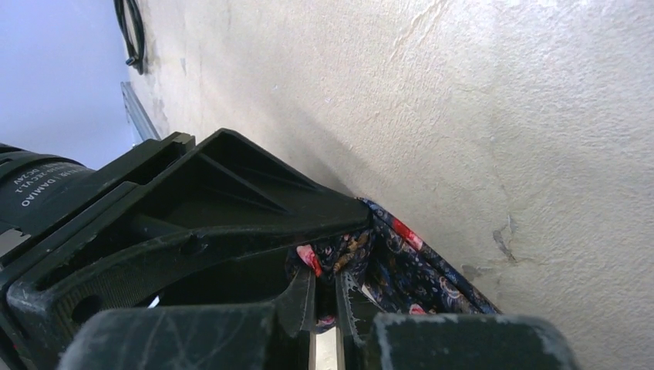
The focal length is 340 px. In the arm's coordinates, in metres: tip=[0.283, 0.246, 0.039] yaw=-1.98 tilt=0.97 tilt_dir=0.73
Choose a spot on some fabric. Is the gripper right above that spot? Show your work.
Fabric: pixel (414, 284)
Where the gripper would land: (364, 254)
Error right in the image ≈ 0.028 m
Error up in the image ≈ -0.001 m
Image right, in the arm's axes = (cos(yaw), sin(yaw)) = (cos(-1.98), sin(-1.98)) = (-0.398, -0.917)
Image up, in the arm's axes = (-sin(yaw), cos(yaw)) = (0.917, -0.398)
Move = error right * image right + error up * image up = 0.028 * (-0.398, -0.917) + (-0.001) * (0.917, -0.398) = (-0.012, -0.025) m
Target = tip + move = (0.283, 0.246) + (-0.012, -0.025) = (0.271, 0.221) m
Distance to move = sqrt((-0.012)^2 + (-0.025)^2) = 0.028 m
Lined up (within 0.02 m)? 0.028 >= 0.02, so no
